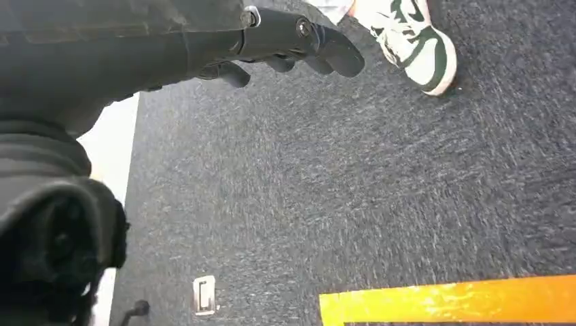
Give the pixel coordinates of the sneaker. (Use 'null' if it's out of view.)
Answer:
(407, 41)
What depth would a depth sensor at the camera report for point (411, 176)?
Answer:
Close to 58.8cm.
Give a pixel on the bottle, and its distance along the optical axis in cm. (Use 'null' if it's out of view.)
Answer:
null
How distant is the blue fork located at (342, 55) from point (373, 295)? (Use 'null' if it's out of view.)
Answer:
null
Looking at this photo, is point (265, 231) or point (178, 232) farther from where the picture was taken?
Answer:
Point (178, 232) is deeper.
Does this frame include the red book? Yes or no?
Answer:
No.
